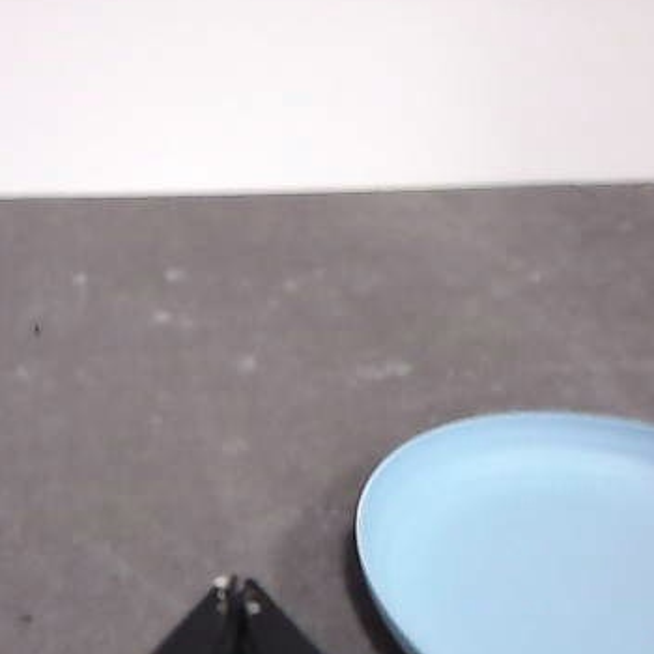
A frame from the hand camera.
Q1. Would the gripper still be short of the plate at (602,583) after advancing 0.2 metres in the direction it points?
A1. no

Q2. Operator check: the plate left or right of TCP?
A2. right

